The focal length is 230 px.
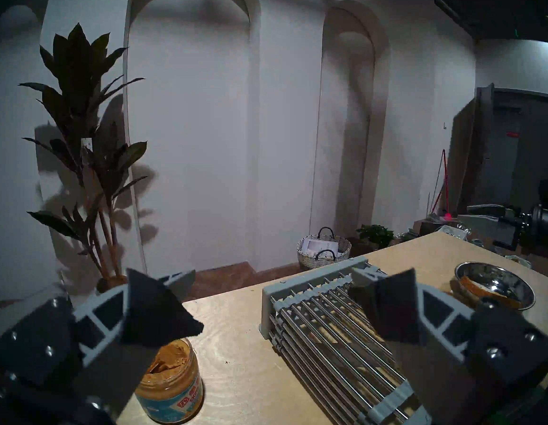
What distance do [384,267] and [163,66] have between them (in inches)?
62.94

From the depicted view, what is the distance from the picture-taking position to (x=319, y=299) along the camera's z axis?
328mm

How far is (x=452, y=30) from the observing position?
2.521m

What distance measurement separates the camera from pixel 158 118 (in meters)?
1.383

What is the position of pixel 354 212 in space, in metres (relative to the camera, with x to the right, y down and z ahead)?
(0.863, 0.001, 2.454)

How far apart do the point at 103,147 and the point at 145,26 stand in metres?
0.807

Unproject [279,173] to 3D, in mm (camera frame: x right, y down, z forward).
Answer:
(38, -288, 1695)

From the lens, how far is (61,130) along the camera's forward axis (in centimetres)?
86.1

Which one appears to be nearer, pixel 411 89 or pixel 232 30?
pixel 232 30

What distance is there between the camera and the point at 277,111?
154.2 centimetres

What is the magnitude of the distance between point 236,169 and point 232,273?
2.674 ft

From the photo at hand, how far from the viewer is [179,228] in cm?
165.3

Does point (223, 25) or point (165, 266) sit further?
point (165, 266)

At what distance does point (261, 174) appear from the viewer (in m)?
1.636

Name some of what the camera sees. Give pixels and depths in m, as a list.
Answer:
- peanut butter [166,367]: 0.214 m
- shiny round steel bowl [494,284]: 0.449 m
- woven basket [323,254]: 1.499 m

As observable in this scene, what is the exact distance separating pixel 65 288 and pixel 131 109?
1188 mm

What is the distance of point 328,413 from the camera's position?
23.9cm

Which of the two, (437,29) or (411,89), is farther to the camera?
(437,29)
